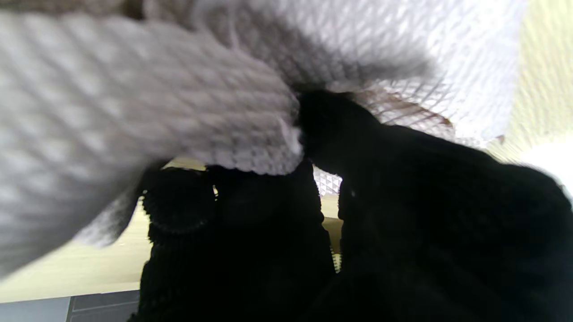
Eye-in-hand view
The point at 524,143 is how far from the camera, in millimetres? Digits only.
162
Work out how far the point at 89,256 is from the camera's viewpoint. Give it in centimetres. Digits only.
20.7
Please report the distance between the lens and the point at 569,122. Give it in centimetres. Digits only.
14.6
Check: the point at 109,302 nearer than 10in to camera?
No
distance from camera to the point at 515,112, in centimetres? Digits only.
12.6
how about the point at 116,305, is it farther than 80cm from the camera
No
